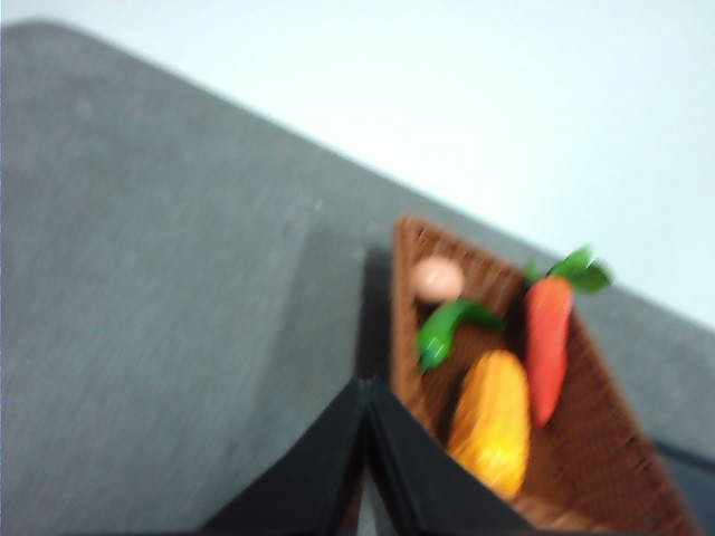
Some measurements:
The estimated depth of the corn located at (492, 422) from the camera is 298 mm.
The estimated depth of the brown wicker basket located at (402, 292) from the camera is 359 mm.
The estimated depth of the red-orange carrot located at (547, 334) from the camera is 445 mm.
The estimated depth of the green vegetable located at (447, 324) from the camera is 403 mm.
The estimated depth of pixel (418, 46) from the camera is 694 mm.
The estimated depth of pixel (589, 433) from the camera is 379 mm.
